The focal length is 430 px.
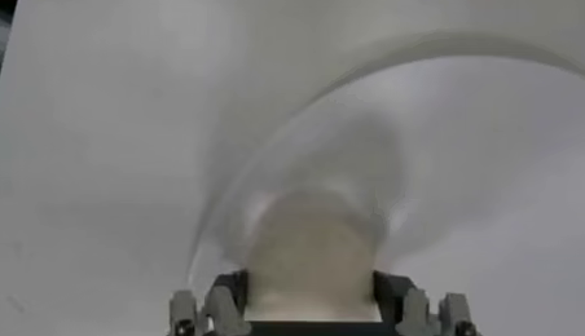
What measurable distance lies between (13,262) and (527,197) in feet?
1.002

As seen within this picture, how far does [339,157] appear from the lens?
24.1 centimetres

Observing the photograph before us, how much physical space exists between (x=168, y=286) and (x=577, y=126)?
0.252 m

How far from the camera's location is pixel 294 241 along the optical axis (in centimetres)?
23.2

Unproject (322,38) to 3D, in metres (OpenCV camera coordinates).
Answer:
(0.018, -0.077, 0.259)

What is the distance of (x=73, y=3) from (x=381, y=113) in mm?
198

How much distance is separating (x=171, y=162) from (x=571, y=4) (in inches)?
10.09

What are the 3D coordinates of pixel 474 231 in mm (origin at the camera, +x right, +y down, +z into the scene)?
(104, 37, 244)

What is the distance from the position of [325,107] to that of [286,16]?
66 mm

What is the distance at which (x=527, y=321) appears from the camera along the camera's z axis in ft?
0.789

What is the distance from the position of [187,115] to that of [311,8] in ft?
0.323

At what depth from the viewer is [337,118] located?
238 millimetres

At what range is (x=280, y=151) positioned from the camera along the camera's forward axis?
23.6 cm

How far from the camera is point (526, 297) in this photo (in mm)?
241

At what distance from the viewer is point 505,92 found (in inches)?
9.44

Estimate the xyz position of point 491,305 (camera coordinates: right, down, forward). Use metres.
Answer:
(0.114, 0.079, 0.241)

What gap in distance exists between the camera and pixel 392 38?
0.258 m

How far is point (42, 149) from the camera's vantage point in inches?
10.08
